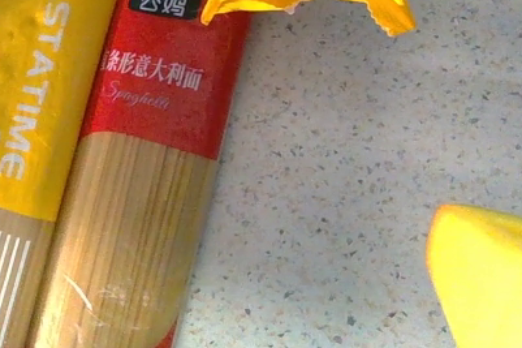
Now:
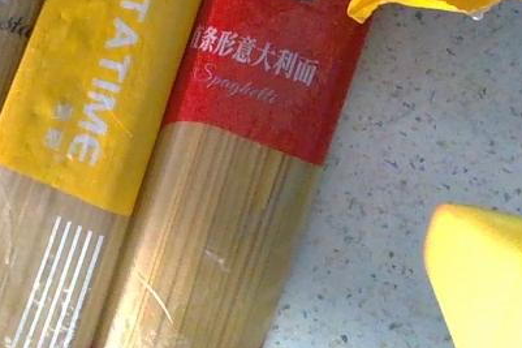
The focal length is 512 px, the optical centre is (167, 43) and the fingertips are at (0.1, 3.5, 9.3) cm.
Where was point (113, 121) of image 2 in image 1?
[35, 139]
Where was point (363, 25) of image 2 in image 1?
[238, 37]
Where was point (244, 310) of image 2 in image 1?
[155, 294]
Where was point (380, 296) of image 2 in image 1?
[275, 269]
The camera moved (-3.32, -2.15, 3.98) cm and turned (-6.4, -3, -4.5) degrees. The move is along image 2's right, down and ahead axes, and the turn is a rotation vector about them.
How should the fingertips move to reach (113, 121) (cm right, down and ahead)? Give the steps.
Match in image 1: (35, 139)
Lens distortion: small
With the camera's turn undone = (35, 139) rotated by (6.4, 3, 4.5) degrees = (60, 71)
Parallax in x = 60 − 113 = -53 px
Pixels from centre = 60 − 167 = -107 px
Depth = (focal length × move right − pixels from centre × move ahead) / parallax = (512 × (-3.32) − (-107) × 3.98) / (-53) = (-1699.84 − (-425.86)) / (-53) = -1273.98 / (-53) = 24.0 cm
Right of the camera = (x − centre x) × depth / focal length = (113 − 167) × 24.0 / 512 = -2.5 cm
Down from the camera = (y − centre y) × depth / focal length = (121 − 43) × 24.0 / 512 = 3.7 cm
Offset = (right, down, depth) − fingertips = (-2.5, 3.7, 24.0) − (0.1, 3.5, 9.3) = (-2.6, 0.2, 14.7) cm
Between the fingers? no
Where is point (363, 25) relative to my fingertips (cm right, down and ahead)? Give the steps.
Match in image 1: (238, 37)
Lens distortion: small
With the camera's turn undone = (238, 37) rotated by (6.4, 3, 4.5) degrees = (269, -14)
Parallax in x = 269 − 363 = -94 px
Pixels from centre = 269 − 167 = 102 px
Depth = (focal length × move right − pixels from centre × move ahead) / parallax = (512 × (-3.32) − 102 × 3.98) / (-94) = (-1699.84 − 405.96) / (-94) = -2105.8 / (-94) = 22.4 cm
Right of the camera = (x − centre x) × depth / focal length = (363 − 167) × 22.4 / 512 = 8.6 cm
Down from the camera = (y − centre y) × depth / focal length = (25 − 43) × 22.4 / 512 = -0.8 cm
Offset = (right, down, depth) − fingertips = (8.6, -0.8, 22.4) − (0.1, 3.5, 9.3) = (8.5, -4.3, 13.1) cm
Between the fingers? no
